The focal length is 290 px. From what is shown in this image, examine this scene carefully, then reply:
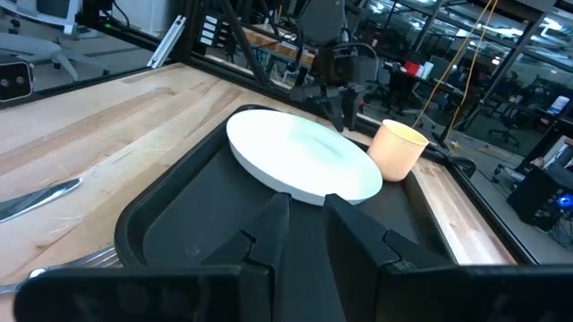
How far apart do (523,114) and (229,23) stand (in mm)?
3935

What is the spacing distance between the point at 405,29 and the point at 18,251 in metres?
3.546

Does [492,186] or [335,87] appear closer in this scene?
[335,87]

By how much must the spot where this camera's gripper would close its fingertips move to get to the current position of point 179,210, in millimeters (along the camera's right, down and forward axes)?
(-119, 32, 187)

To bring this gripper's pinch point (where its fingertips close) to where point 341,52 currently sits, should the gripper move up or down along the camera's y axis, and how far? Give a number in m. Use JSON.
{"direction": "up", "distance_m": 0.188}

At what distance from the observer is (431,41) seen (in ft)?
9.878

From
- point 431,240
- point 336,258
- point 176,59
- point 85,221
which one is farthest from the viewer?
point 176,59

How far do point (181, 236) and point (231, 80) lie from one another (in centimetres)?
54.2

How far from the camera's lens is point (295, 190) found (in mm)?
364

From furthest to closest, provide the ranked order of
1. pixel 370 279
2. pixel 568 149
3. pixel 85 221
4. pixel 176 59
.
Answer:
pixel 568 149 → pixel 176 59 → pixel 85 221 → pixel 370 279

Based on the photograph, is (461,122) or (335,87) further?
(461,122)

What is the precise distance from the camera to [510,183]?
10.993 feet

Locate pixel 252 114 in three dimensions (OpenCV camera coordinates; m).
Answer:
(-0.058, -0.084, 0.517)

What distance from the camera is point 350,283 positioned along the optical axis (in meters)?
0.078

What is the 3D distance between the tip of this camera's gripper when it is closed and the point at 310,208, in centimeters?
26.8

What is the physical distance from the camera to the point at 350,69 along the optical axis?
0.449m

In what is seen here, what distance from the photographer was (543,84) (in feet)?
10.523

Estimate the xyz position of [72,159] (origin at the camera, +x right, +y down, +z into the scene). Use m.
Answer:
(-0.227, -0.002, 0.308)

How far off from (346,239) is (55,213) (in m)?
0.274

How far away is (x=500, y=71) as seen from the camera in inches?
117.97

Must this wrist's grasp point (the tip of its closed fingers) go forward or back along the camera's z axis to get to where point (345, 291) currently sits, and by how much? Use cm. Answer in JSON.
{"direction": "back", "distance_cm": 2.6}

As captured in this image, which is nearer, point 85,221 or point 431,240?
point 85,221

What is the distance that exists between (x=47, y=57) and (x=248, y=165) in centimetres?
237.5

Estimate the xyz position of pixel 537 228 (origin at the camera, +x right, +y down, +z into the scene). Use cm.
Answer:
(242.4, 64.4, 277.1)

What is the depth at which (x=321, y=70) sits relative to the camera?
46.9cm

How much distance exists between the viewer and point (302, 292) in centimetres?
26.1

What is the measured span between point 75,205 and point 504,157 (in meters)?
4.422
